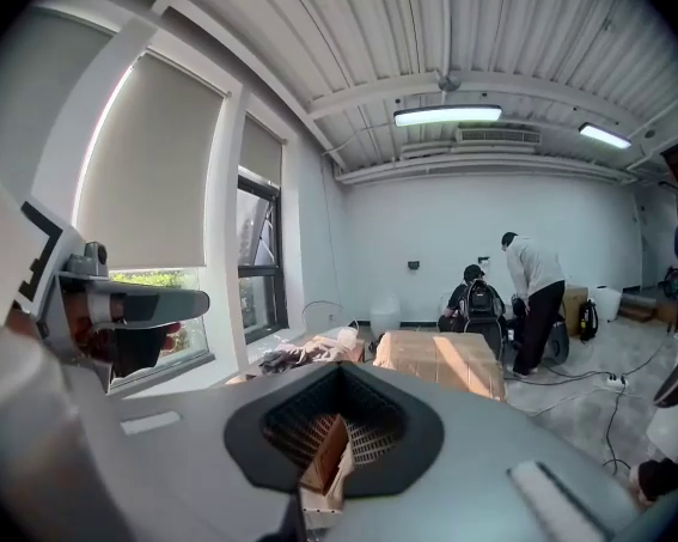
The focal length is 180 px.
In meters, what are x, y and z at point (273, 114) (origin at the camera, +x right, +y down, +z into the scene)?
(-0.653, -1.549, 1.412)

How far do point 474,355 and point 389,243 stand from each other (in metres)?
2.570

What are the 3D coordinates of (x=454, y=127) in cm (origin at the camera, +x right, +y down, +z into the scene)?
(161.8, -203.4, 189.2)

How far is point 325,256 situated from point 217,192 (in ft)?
5.022

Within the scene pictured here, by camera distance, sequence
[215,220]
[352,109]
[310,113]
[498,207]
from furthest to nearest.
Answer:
[498,207] → [352,109] → [310,113] → [215,220]

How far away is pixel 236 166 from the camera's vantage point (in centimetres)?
107.5

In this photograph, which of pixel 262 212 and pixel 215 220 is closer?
pixel 215 220

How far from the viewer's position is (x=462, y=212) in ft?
8.474

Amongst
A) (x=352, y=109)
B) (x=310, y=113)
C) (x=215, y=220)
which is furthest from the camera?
(x=352, y=109)

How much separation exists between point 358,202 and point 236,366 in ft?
10.025

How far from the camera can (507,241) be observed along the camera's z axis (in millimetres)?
1399

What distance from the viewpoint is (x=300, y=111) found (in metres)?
1.551

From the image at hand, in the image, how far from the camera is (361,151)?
8.840ft

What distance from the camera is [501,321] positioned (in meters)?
1.360

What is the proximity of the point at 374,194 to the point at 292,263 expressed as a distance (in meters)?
2.117

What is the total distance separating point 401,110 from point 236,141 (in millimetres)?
1649

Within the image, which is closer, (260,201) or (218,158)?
(218,158)

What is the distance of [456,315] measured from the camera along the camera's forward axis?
5.538 ft

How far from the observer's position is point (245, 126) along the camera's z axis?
1.339 metres

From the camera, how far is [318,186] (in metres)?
2.290

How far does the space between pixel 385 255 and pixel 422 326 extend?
1.380 metres

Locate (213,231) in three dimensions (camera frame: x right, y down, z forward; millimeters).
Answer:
(-826, -262, 1047)
